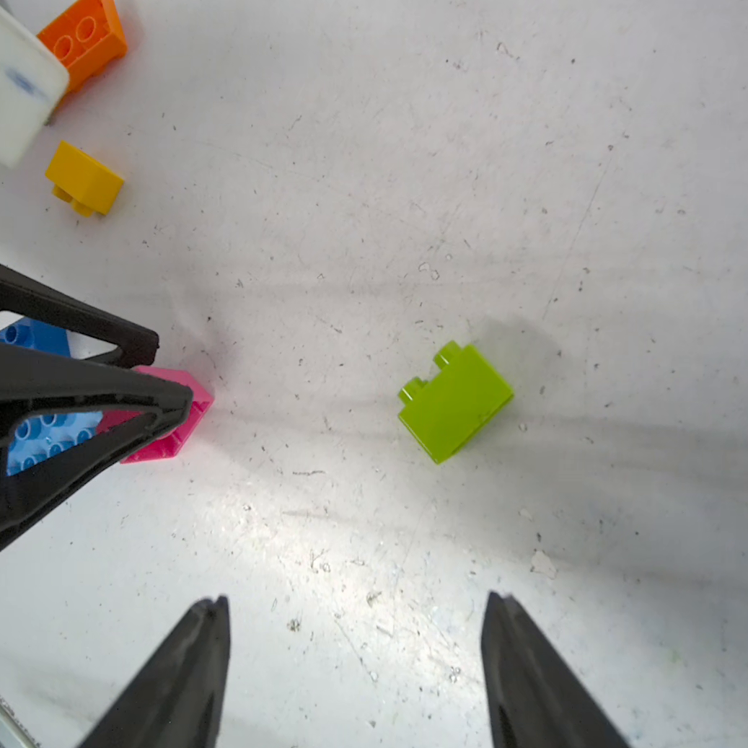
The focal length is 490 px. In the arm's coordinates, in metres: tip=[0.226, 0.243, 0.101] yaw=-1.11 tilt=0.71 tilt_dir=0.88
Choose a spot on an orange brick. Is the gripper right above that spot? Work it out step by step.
Orange brick: at (83, 37)
Spot straight below the gripper: (436, 541)
Offset right in the image ≈ -0.174 m
Offset up in the image ≈ 0.223 m
Image right, in the arm's axes = (cos(yaw), sin(yaw)) = (cos(-1.11), sin(-1.11)) = (0.445, -0.896)
Image up, in the arm's axes = (-sin(yaw), cos(yaw)) = (0.896, 0.445)
Move = offset right * image right + offset up * image up = -0.174 * (0.445, -0.896) + 0.223 * (0.896, 0.445) = (0.122, 0.255) m
New position = tip + move = (0.226, 0.243) + (0.122, 0.255) = (0.348, 0.498) m
Length of the move = sqrt(0.122^2 + 0.255^2) = 0.283 m
Lined up (within 0.02 m)? 0.283 >= 0.02, so no
